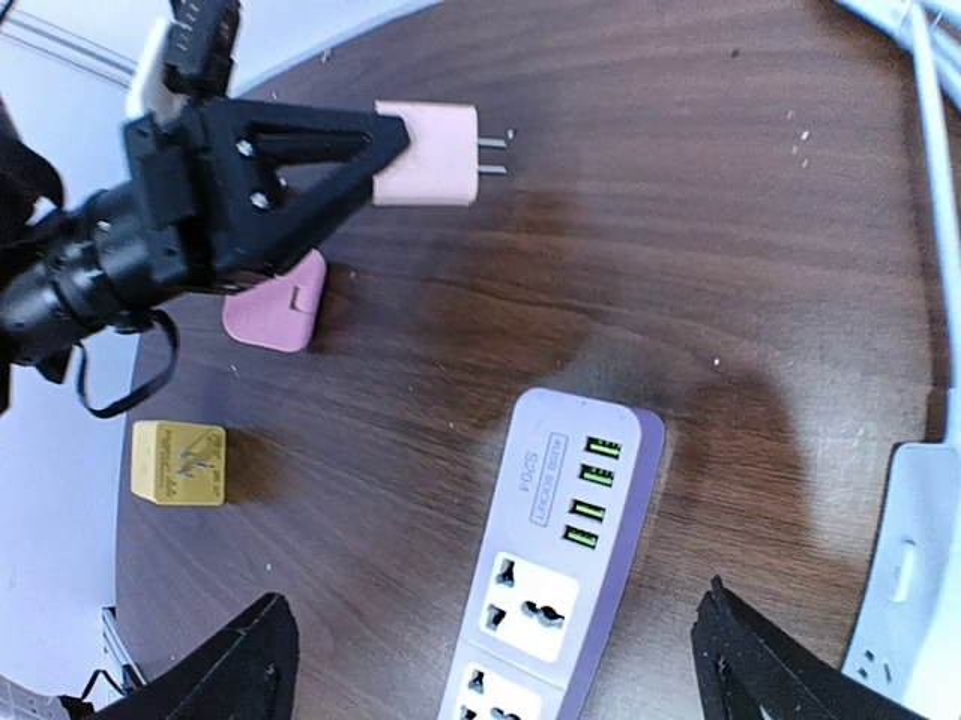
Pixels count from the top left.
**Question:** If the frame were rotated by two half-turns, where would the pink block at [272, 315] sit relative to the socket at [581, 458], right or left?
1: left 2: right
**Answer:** 1: left

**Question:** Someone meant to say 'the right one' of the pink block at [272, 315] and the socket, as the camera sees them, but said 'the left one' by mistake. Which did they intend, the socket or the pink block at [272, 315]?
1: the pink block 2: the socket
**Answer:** 2: the socket

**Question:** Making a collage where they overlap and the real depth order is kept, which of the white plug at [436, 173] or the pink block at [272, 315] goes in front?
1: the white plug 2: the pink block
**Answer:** 1: the white plug

